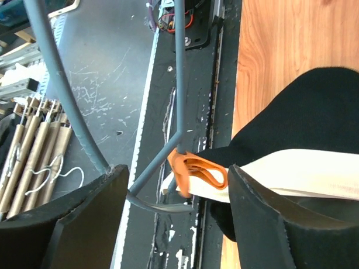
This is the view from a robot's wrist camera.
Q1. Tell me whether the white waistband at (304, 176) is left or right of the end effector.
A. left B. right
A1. B.

